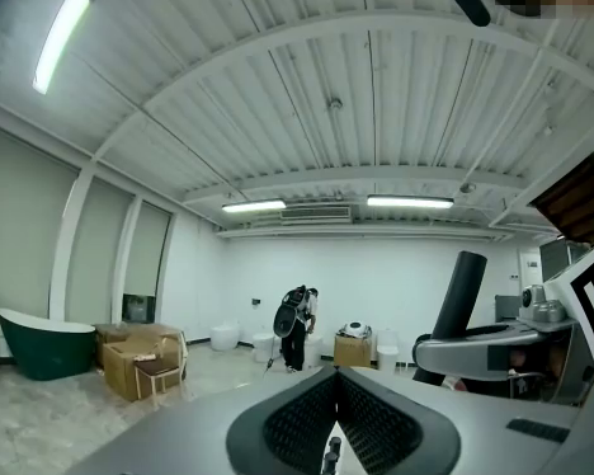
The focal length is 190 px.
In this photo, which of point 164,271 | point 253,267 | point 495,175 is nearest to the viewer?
point 495,175

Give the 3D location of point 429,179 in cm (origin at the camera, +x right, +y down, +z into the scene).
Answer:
(170.4, -83.1, 216.5)

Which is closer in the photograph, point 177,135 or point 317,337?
point 177,135

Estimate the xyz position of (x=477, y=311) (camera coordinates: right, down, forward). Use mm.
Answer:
(3408, 1325, 2484)

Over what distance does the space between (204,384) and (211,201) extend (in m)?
3.179

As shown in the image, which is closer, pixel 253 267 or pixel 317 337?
pixel 317 337

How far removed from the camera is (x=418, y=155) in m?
2.089

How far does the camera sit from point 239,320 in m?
4.145

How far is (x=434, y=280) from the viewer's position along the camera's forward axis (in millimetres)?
2988

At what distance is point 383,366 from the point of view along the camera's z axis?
2.484m

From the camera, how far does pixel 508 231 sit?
2.410 meters

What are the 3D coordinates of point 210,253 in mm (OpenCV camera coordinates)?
(-2054, 333, 4484)

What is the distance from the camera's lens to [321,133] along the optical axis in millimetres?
2140

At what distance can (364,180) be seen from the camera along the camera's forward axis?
2.520 meters

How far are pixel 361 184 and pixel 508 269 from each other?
3.564m

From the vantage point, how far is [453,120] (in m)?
1.454

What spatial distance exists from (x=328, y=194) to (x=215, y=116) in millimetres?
2056

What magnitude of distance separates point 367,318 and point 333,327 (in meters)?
0.692

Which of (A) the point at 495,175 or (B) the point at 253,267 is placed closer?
(A) the point at 495,175

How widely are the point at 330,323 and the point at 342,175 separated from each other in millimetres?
2653

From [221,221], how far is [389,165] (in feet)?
12.254

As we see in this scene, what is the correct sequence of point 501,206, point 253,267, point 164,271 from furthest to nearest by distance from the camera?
point 253,267, point 164,271, point 501,206

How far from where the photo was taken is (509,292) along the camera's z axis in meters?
2.315
